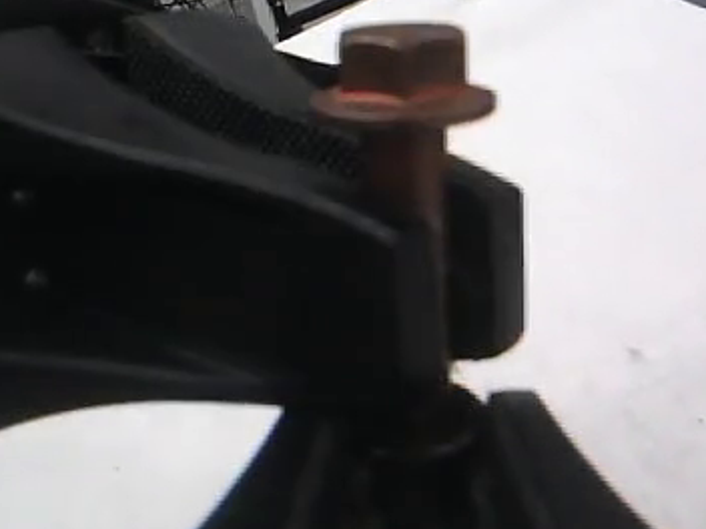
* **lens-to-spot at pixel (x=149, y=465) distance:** 47.5 centimeters
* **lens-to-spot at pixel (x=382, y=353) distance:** 10.5 centimeters
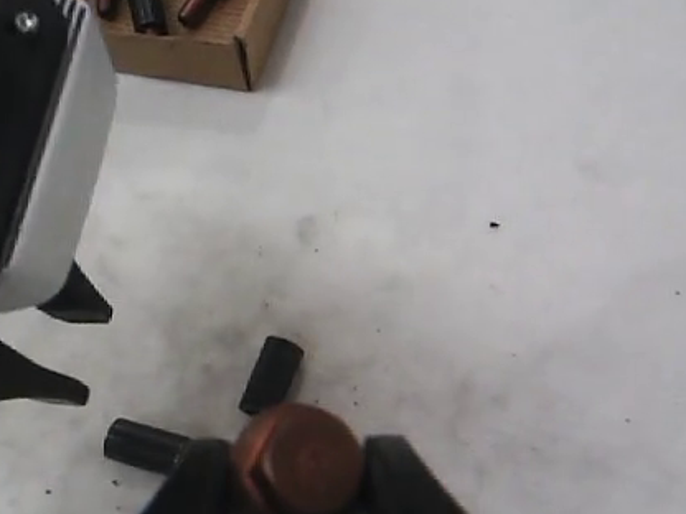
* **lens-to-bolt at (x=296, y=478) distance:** 10.5 centimeters
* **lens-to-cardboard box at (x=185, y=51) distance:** 40.5 centimeters
